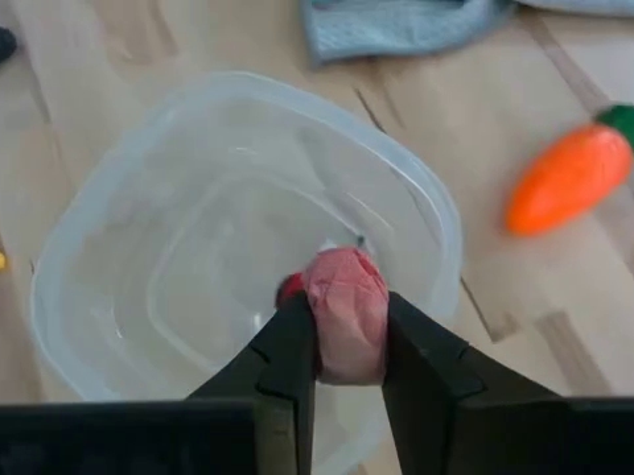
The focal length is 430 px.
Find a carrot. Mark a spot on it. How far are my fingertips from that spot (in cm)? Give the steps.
Where the fingertips would meet: pixel (355, 309), depth ≈ 10.9 cm
Carrot: pixel (575, 173), depth ≈ 21.4 cm
Forward = object depth - fingertip depth = 21.4 - 10.9 = 10.5 cm
Right of the fingertips ≈ 12.1 cm
Down from the fingertips ≈ -5.0 cm
Straight-line distance = √(forward² + right² + down²) = √(10.5² + 12.1² + (-5.0)²) = 16.8 cm
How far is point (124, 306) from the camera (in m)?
0.231
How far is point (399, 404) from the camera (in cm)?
8.2
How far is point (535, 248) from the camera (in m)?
0.239
